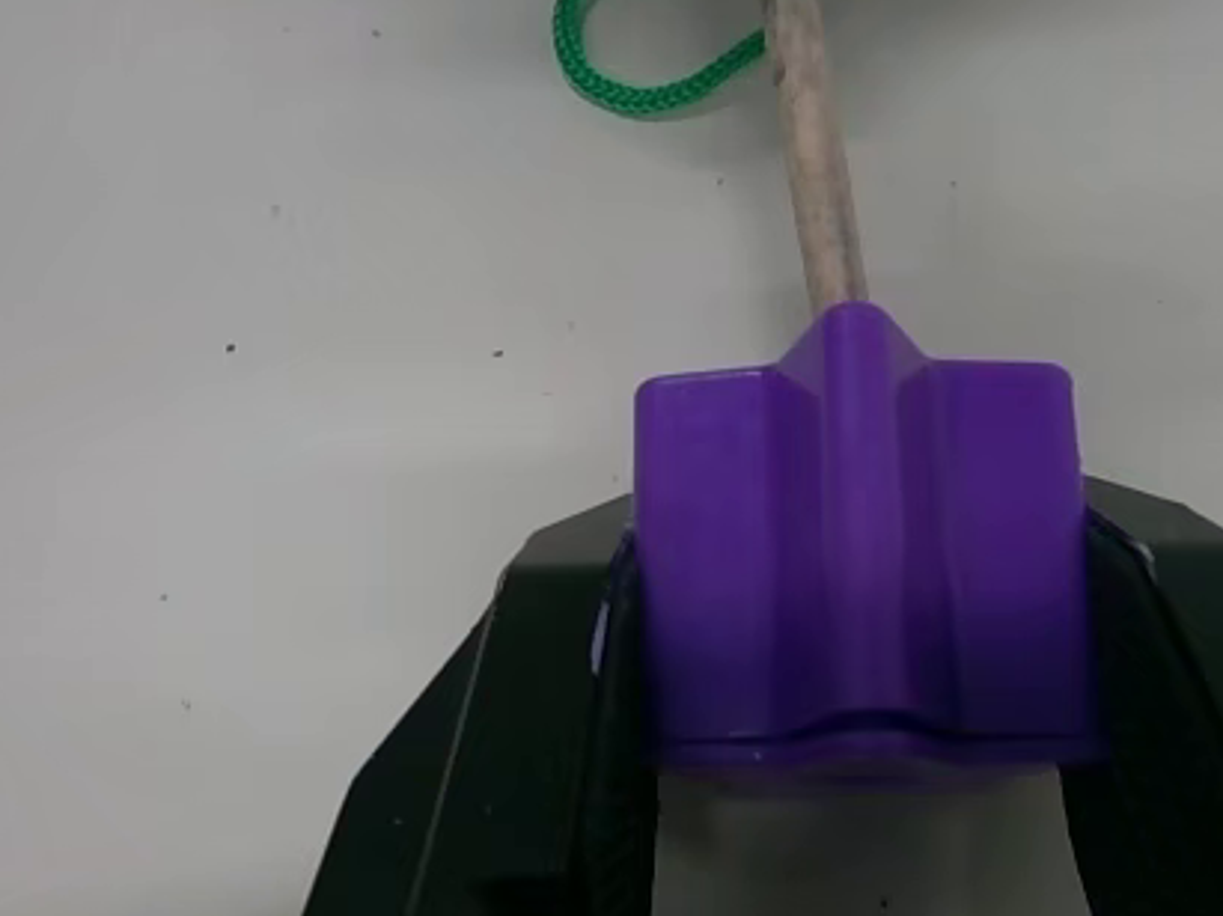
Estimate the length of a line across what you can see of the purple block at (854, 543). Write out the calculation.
Real span ≈ 3.0 cm
Edges: (641, 559), (1080, 528)
Span in the image = sqrt((1080 - 641)^2 + (559 - 528)^2) = 440 px
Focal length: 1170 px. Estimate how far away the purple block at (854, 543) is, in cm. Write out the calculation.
Distance from the camera = focal length * real span / span in the image = 1170 * 3.0 / 440 = 8.0 cm
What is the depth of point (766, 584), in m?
0.077
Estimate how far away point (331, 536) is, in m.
0.098
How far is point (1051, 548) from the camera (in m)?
0.079
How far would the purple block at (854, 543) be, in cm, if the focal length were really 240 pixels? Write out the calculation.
Distance from the camera = focal length * real span / span in the image = 240 * 3.0 / 440 = 1.6 cm
